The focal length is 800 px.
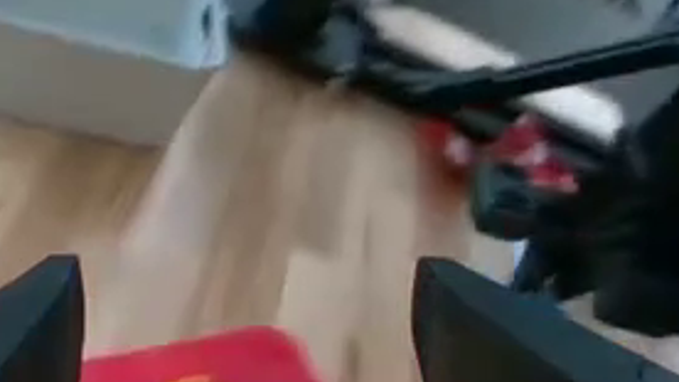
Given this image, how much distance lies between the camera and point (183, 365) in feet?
1.206

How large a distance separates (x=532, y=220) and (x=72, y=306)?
0.443m

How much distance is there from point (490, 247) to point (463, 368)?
1.793ft

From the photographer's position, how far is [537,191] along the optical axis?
1.722 feet

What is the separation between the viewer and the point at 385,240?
22.79 inches

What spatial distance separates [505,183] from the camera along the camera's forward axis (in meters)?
0.521

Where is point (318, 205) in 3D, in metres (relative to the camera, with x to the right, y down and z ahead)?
(-0.017, 0.010, 0.570)

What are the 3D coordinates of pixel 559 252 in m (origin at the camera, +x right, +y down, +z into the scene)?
(0.130, 0.037, 0.521)

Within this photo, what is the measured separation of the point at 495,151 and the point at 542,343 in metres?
0.620

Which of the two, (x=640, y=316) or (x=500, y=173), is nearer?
(x=640, y=316)

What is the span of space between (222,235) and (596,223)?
224mm

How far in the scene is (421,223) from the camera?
2.006 feet

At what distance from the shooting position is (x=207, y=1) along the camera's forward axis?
21.64 inches

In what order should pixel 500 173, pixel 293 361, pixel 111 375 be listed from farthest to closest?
pixel 500 173 > pixel 293 361 > pixel 111 375

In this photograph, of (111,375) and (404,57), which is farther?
(404,57)

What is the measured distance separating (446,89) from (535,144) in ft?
0.282

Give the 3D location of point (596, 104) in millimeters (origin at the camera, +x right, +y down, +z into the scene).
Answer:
(250, -87, 856)

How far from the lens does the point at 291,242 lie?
535mm

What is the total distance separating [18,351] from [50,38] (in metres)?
0.404

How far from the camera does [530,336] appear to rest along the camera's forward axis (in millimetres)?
87

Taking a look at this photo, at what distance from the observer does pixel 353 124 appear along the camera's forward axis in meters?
0.658

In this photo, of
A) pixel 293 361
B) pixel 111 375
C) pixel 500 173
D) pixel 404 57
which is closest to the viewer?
pixel 111 375

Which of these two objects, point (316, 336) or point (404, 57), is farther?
point (404, 57)
